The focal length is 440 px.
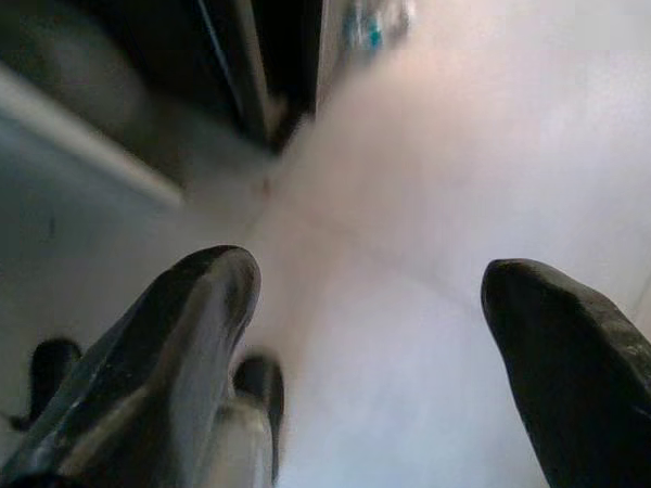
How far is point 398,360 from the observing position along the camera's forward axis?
62.6 cm

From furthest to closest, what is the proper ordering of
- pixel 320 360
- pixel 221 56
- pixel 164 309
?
pixel 320 360
pixel 221 56
pixel 164 309

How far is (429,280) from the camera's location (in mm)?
644

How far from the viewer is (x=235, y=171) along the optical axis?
0.668 m

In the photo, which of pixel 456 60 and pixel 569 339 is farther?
pixel 456 60

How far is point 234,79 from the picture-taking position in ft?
1.583

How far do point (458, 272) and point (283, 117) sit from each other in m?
0.354

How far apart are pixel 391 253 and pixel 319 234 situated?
109 mm

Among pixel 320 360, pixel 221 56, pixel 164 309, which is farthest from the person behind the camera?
pixel 320 360

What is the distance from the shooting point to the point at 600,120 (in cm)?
74.9

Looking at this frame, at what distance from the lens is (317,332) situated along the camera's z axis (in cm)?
62.4

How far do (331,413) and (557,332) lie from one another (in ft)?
1.917

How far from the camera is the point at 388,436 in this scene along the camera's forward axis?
616 millimetres

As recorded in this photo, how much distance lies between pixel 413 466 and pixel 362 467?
0.071 metres

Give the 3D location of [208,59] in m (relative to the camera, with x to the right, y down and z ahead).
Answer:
(-0.124, -0.197, 0.465)

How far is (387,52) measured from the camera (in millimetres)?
733

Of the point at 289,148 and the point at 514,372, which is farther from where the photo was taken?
the point at 289,148

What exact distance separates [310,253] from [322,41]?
0.285 meters

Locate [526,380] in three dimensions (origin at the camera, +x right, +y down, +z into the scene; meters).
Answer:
(0.039, 0.026, 0.084)

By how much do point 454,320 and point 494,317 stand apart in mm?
569

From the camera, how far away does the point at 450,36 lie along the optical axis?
0.749 meters

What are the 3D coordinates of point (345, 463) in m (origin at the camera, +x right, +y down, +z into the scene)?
(0.028, 0.303, 0.611)

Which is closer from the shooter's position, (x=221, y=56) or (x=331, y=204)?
(x=221, y=56)
